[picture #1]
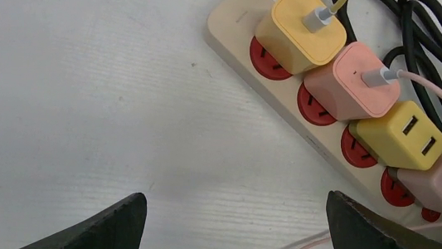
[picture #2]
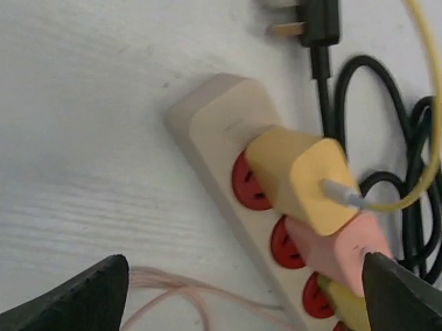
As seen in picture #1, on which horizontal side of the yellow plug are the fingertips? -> Left
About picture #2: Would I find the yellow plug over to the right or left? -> Right
